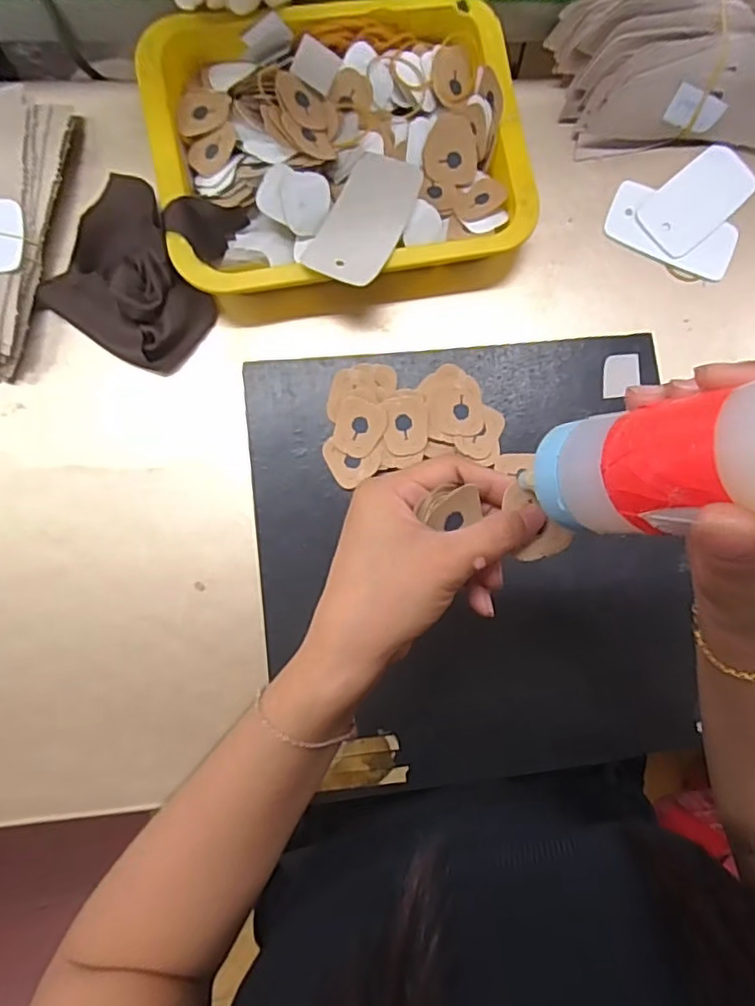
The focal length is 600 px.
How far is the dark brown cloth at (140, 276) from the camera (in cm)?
42.2
